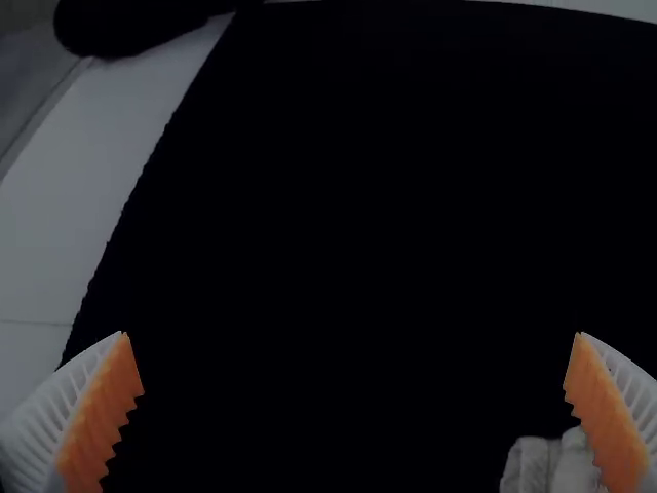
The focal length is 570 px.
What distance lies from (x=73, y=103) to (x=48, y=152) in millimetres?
110

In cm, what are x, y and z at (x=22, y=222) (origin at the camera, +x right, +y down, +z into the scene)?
(-31.7, -3.2, 44.3)

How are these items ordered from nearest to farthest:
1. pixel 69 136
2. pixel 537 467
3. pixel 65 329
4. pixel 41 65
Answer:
pixel 537 467, pixel 65 329, pixel 69 136, pixel 41 65

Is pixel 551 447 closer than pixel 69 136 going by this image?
Yes

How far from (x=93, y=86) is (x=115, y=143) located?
0.571ft

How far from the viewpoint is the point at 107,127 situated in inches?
21.31

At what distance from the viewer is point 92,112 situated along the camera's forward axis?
57.1cm

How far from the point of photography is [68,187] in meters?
0.473

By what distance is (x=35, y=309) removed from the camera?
36.8 cm

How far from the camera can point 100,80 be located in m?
0.632

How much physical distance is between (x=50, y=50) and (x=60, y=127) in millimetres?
3018

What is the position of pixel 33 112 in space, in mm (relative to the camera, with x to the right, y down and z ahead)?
(-1600, -710, 2256)

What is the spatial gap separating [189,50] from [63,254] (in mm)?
369

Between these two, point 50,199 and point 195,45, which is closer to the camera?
point 50,199

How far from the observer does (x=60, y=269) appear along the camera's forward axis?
15.61 inches

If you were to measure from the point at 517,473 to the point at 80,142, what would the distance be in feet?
1.711

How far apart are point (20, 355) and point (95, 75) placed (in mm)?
454

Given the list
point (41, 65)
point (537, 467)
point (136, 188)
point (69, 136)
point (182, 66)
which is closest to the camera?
point (537, 467)

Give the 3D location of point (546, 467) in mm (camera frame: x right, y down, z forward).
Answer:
(89, 99, 236)

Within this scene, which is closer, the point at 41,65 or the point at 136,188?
the point at 136,188

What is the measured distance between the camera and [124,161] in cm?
49.2

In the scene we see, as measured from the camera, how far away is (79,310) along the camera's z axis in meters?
0.348

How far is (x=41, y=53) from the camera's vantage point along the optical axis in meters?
2.832
